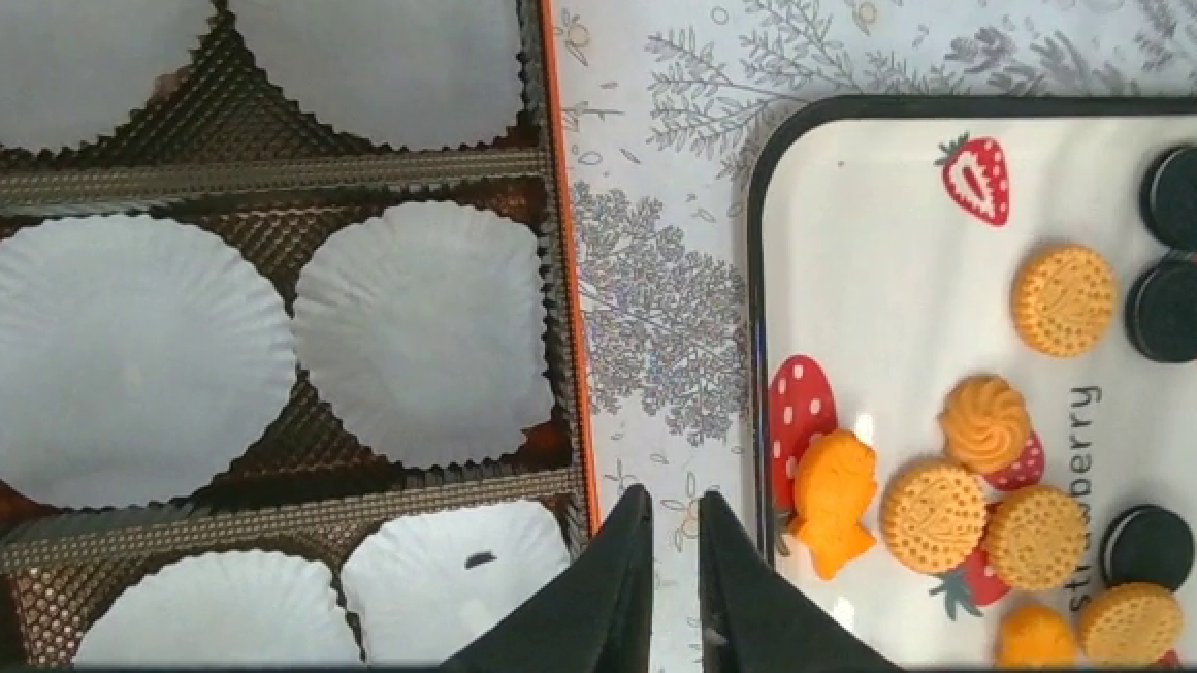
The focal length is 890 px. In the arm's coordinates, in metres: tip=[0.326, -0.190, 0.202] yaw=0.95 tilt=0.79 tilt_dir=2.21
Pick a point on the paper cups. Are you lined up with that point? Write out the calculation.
Paper cups: pixel (120, 358)
Going straight down, the gripper lands at: (543, 386)
Offset right in the image ≈ -0.136 m
Offset up in the image ≈ 0.012 m
Image right, in the arm's axes = (cos(yaw), sin(yaw)) = (cos(0.95), sin(0.95)) = (0.582, 0.813)
Image up, in the arm's axes = (-sin(yaw), cos(yaw)) = (-0.813, 0.582)
Move = offset right × image right + offset up × image up = -0.136 × (0.582, 0.813) + 0.012 × (-0.813, 0.582) = (-0.089, -0.104) m
Goal = tip + move = (0.326, -0.190) + (-0.089, -0.104) = (0.237, -0.294) m
Distance to move = √((-0.089)² + (-0.104)²) = 0.137 m
Lined up (within 0.02 m)? 0.137 ≥ 0.02, so no
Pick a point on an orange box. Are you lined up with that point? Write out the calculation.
Orange box: pixel (560, 302)
Going straight down, the gripper lands at: (543, 386)
Offset right in the image ≈ 0.003 m
Offset up in the image ≈ 0.030 m
Image right, in the arm's axes = (cos(yaw), sin(yaw)) = (cos(0.95), sin(0.95)) = (0.582, 0.813)
Image up, in the arm's axes = (-sin(yaw), cos(yaw)) = (-0.813, 0.582)
Move = offset right × image right + offset up × image up = 0.003 × (0.582, 0.813) + 0.030 × (-0.813, 0.582) = (-0.023, 0.020) m
Goal = tip + move = (0.326, -0.190) + (-0.023, 0.020) = (0.303, -0.170) m
Distance to move = √((-0.023)² + 0.020²) = 0.030 m
Lined up (within 0.02 m)? 0.030 ≥ 0.02, so no
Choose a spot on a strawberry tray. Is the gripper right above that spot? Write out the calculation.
Strawberry tray: pixel (886, 238)
Going straight down, the gripper lands at: (543, 386)
Offset right in the image ≈ 0.145 m
Offset up in the image ≈ 0.053 m
Image right, in the arm's axes = (cos(yaw), sin(yaw)) = (cos(0.95), sin(0.95)) = (0.582, 0.813)
Image up, in the arm's axes = (-sin(yaw), cos(yaw)) = (-0.813, 0.582)
Move = offset right × image right + offset up × image up = 0.145 × (0.582, 0.813) + 0.053 × (-0.813, 0.582) = (0.041, 0.149) m
Goal = tip + move = (0.326, -0.190) + (0.041, 0.149) = (0.367, -0.041) m
Distance to move = √(0.041² + 0.149²) = 0.155 m
Lined up (within 0.02 m)? 0.155 ≥ 0.02, so no
